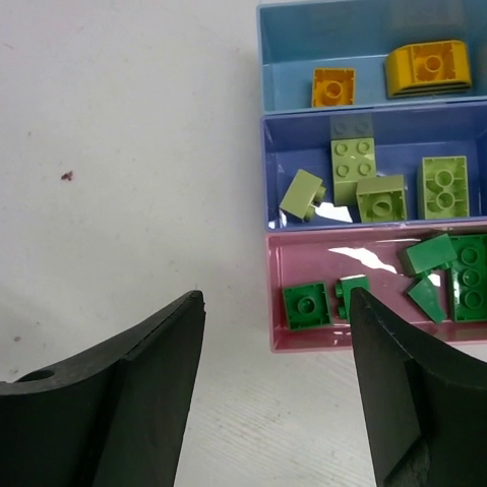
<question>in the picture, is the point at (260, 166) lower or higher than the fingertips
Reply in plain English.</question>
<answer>The point at (260, 166) is higher in the picture.</answer>
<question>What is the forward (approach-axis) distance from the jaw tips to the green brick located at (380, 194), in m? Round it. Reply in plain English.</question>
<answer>Along the gripper's pointing direction, the green brick located at (380, 194) lies ahead of the fingertips by 0.13 m.</answer>
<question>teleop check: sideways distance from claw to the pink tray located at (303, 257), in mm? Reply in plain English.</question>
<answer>Measured left/right from the fingertips, the pink tray located at (303, 257) sits 16 mm to the right.</answer>
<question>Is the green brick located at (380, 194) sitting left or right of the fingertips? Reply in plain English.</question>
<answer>The green brick located at (380, 194) lies to the gripper's right.</answer>
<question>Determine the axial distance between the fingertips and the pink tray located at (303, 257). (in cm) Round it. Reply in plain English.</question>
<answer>Projected onto the approach axis, the distance from the fingertips to the pink tray located at (303, 257) comes to 12 cm.</answer>
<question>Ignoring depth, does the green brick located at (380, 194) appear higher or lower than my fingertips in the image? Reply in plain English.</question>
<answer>The green brick located at (380, 194) is higher in the image.</answer>
